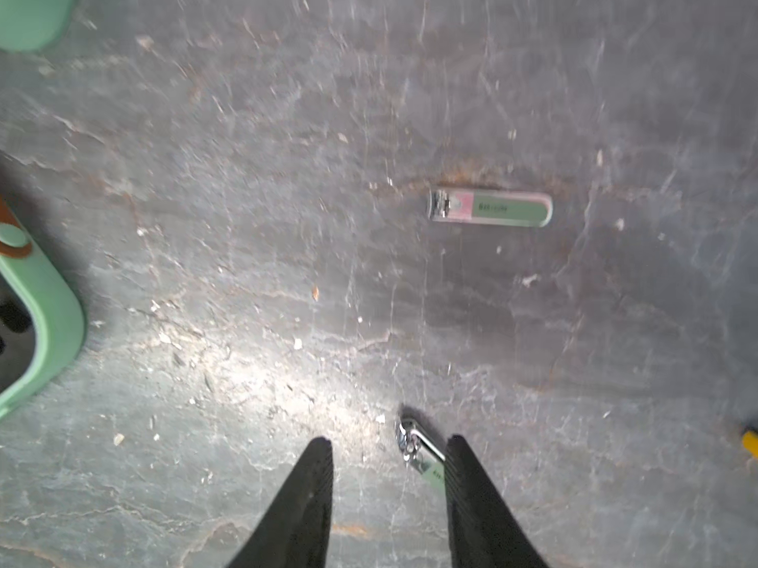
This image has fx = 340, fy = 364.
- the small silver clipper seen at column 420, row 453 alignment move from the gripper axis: 0.5 in to the right and 2.5 in down
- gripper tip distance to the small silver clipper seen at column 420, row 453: 3.3 in
